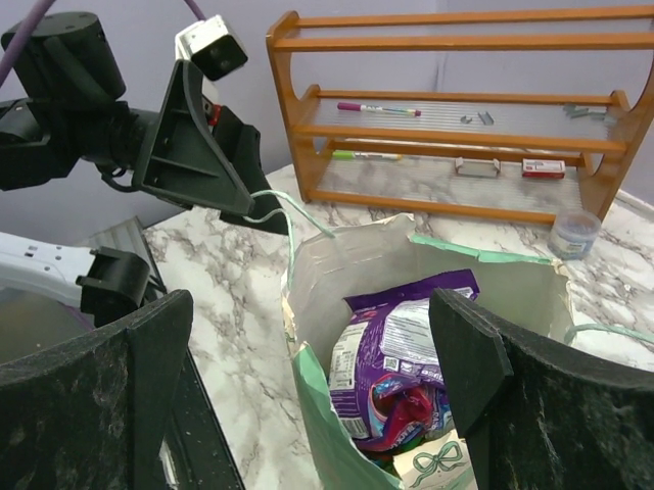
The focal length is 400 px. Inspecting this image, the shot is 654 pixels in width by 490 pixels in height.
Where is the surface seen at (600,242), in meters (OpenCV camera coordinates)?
(0.415, -0.007, 0.608)

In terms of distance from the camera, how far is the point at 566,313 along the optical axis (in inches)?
10.13

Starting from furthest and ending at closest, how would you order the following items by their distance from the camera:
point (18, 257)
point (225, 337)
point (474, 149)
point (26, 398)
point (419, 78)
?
point (419, 78) > point (474, 149) > point (225, 337) > point (18, 257) > point (26, 398)

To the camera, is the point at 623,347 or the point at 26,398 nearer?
the point at 26,398

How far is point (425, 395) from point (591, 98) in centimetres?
55.3

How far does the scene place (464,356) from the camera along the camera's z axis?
0.369 ft

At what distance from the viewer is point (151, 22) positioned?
24.54 inches

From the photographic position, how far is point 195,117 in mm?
284

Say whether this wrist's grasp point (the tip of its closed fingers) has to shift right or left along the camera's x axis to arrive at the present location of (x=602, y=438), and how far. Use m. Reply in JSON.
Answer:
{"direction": "right", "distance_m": 0.047}

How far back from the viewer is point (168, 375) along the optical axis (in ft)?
0.406

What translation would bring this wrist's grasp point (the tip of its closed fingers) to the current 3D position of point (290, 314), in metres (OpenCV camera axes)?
(-0.020, 0.029, 0.131)

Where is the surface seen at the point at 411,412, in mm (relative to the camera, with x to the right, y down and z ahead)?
(61, 122, 295)

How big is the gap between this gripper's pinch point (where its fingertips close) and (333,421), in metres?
0.110

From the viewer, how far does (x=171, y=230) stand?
0.758 meters

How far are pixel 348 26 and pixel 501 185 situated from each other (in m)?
0.380

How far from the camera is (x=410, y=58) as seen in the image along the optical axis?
89.3cm

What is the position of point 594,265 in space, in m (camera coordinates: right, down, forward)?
(0.386, 0.028, 0.580)

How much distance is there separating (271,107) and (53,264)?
491 millimetres

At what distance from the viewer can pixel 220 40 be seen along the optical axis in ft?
1.050

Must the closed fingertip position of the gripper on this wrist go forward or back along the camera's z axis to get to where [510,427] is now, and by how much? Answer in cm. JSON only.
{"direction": "back", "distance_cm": 6.4}

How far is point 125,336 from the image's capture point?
99 mm

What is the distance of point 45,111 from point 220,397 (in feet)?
1.217

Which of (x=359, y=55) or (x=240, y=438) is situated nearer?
(x=240, y=438)

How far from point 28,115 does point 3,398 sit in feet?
1.217

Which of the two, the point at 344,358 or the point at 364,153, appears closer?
the point at 344,358

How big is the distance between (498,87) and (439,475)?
0.804 metres

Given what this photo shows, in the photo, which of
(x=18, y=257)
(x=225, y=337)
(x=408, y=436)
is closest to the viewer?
(x=408, y=436)
